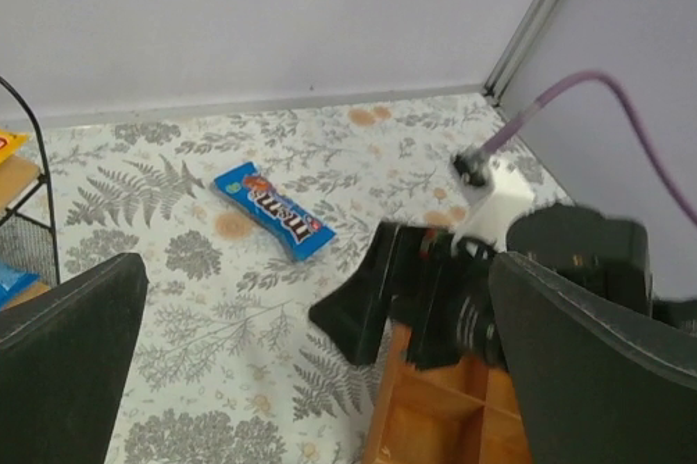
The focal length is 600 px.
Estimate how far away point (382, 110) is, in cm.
89.0
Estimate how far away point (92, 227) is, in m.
0.610
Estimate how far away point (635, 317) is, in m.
0.098
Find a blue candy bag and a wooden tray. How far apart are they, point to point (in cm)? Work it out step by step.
Blue candy bag: at (303, 232), depth ≈ 66.1 cm
Wooden tray: at (446, 454), depth ≈ 54.0 cm
Offset in the image plane ≈ 23.5 cm
Depth offset = 66.1 − 54.0 = 12.1 cm
Total distance = √(offset in the image plane² + depth offset²) = √(23.5² + 12.1²) = 26.4 cm
